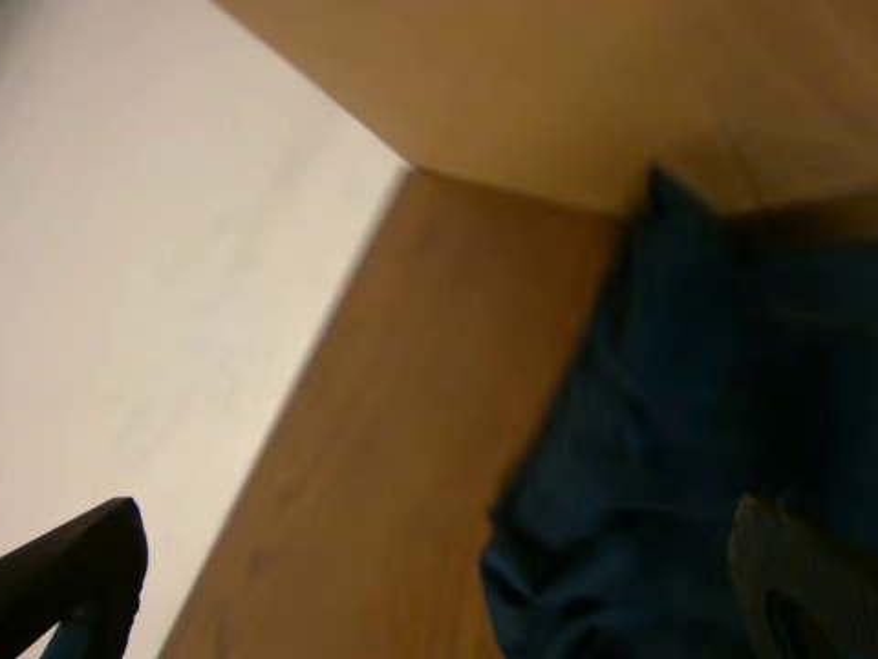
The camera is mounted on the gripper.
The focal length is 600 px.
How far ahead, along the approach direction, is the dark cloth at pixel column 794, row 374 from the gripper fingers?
about 23.7 centimeters
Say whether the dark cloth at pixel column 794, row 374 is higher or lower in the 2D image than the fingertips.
higher
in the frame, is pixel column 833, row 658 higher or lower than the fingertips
lower
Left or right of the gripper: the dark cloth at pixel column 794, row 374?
right
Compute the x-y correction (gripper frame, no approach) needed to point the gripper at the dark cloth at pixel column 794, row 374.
right by 21.3 centimeters and down by 10.0 centimeters
